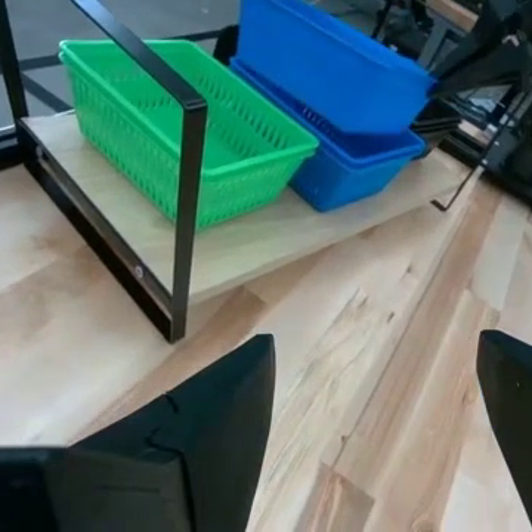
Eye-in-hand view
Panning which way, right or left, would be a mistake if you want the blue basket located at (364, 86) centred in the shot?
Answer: left
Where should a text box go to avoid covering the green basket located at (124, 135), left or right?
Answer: right
